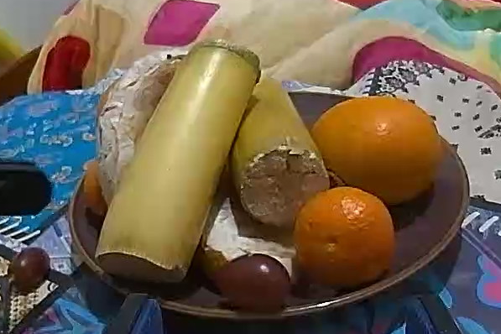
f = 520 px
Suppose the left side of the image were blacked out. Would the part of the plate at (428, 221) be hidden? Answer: no
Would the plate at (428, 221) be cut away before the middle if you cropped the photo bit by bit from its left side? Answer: no
